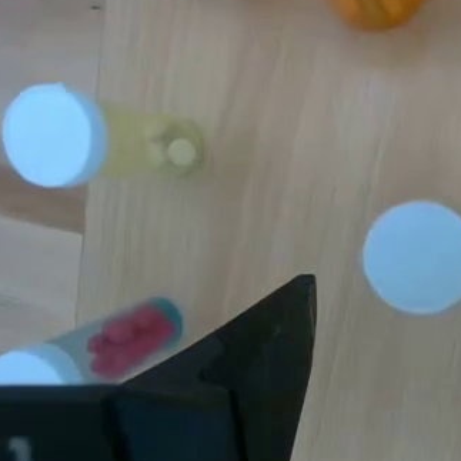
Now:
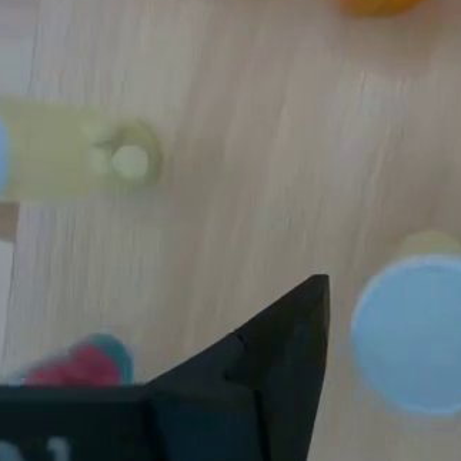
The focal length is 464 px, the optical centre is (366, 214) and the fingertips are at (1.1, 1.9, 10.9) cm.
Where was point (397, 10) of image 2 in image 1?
[394, 25]
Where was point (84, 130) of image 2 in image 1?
[143, 127]
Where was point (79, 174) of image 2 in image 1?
[139, 162]
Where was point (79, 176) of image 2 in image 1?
[139, 164]
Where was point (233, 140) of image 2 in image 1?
[263, 133]
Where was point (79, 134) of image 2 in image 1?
[139, 130]
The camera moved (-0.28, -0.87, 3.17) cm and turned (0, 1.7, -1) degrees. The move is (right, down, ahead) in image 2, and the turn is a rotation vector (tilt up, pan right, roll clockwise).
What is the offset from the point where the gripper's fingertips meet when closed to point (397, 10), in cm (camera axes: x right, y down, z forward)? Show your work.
Same point in image 1: (394, 25)
Lens distortion: small
Without the rotation = (394, 25) rotated by (0, -1.7, 1) degrees = (383, 26)
Disparity in y = 26 - 10 = 16 px
Pixels from centre = 26 - 214 = -188 px
Depth = (focal length × move down - pixels from centre × move ahead) / disparity = (464 × (-0.87) - (-188) × 3.17) / 16 = (-403.68 - (-595.96)) / 16 = 192.28 / 16 = 12.0 cm
Right of the camera = (x - centre x) × depth / focal length = (397 - 366) × 12.0 / 464 = 0.8 cm
Down from the camera = (y - centre y) × depth / focal length = (10 - 214) × 12.0 / 464 = -5.3 cm
From the fingertips = (right, down, depth) - fingertips = (0.8, -5.3, 12.0) - (1.1, 1.9, 10.9) = (-0.3, -7.2, 1.1) cm
Would closing now pinch that exact spot? no
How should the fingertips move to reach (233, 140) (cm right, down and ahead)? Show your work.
Same point in image 1: (263, 133)
Lens distortion: small
Without the rotation = (263, 133) rotated by (0, -1.7, 1) degrees = (250, 131)
Disparity in x = 250 - 233 = 17 px
Pixels from centre = 250 - 366 = -116 px
Depth = (focal length × move right - pixels from centre × move ahead) / disparity = (464 × (-0.28) - (-116) × 3.17) / 17 = (-129.92 - (-367.72)) / 17 = 237.8 / 17 = 14.0 cm
Right of the camera = (x - centre x) × depth / focal length = (233 - 366) × 14.0 / 464 = -4.0 cm
Down from the camera = (y - centre y) × depth / focal length = (140 - 214) × 14.0 / 464 = -2.2 cm
From the fingertips = (right, down, depth) - fingertips = (-4.0, -2.2, 14.0) - (1.1, 1.9, 10.9) = (-5.1, -4.1, 3.1) cm
Would closing now pinch that exact spot? no
